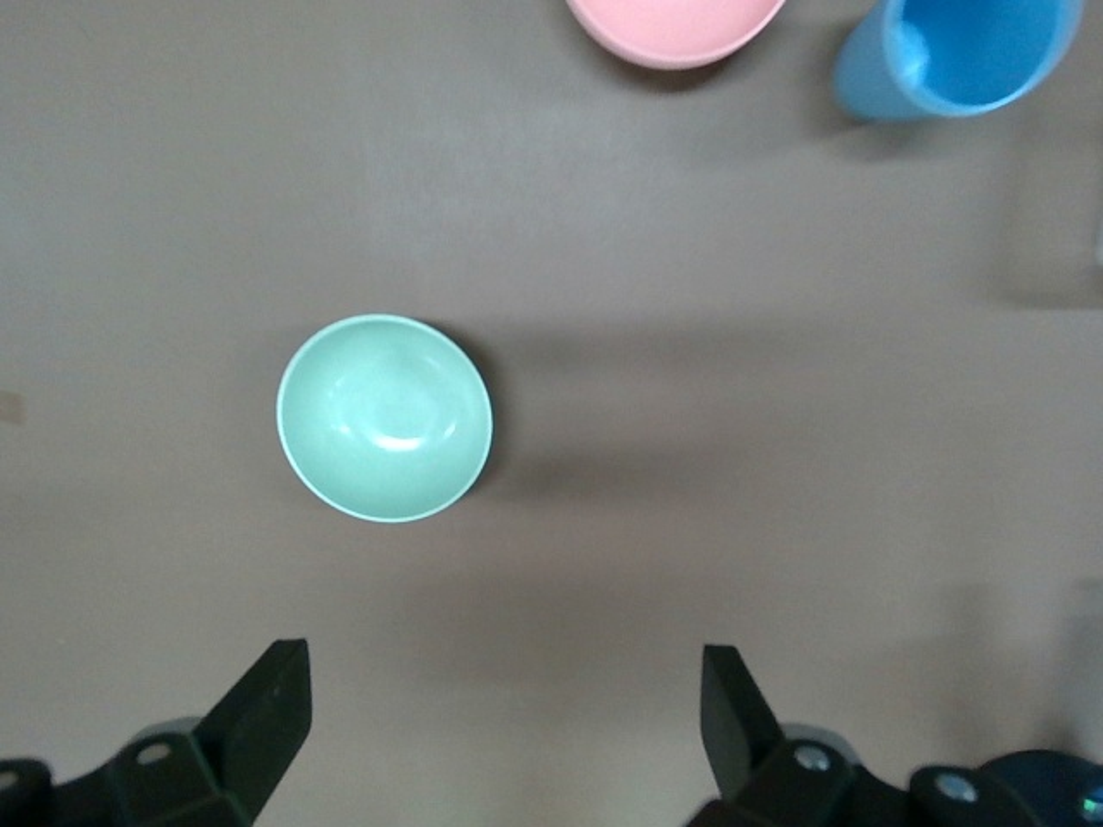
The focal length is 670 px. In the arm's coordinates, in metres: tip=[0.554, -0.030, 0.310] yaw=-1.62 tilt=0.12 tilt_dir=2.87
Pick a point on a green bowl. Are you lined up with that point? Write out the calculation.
Green bowl: pixel (385, 422)
Where the gripper would land: (547, 397)
Error right in the picture ≈ -0.115 m
Error up in the picture ≈ -0.017 m
Picture right, in the arm's axes = (cos(yaw), sin(yaw)) = (cos(-1.62), sin(-1.62)) = (-0.049, -0.999)
Picture up, in the arm's axes = (-sin(yaw), cos(yaw)) = (0.999, -0.049)
Move = error right × picture right + error up × picture up = -0.115 × (-0.049, -0.999) + (-0.017) × (0.999, -0.049) = (-0.011, 0.116) m
Goal = tip + move = (0.554, -0.030) + (-0.011, 0.116) = (0.543, 0.086) m
Length of the move = √((-0.011)² + 0.116²) = 0.117 m
Lined up (within 0.02 m)? 0.117 ≥ 0.02, so no
